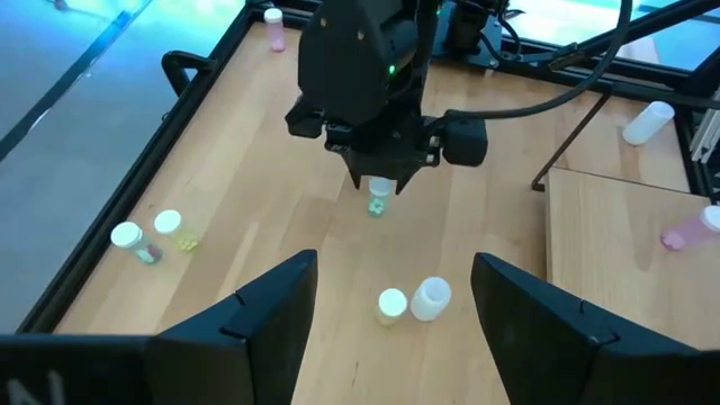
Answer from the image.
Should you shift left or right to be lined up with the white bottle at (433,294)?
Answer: right
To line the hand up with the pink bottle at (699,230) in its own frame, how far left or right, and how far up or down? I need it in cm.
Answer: 34cm to the right, then 10cm down
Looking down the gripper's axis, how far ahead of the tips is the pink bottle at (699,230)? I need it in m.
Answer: 0.25m
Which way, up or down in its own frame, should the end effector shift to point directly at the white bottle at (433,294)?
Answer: down
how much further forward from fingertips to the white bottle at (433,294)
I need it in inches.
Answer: 8in
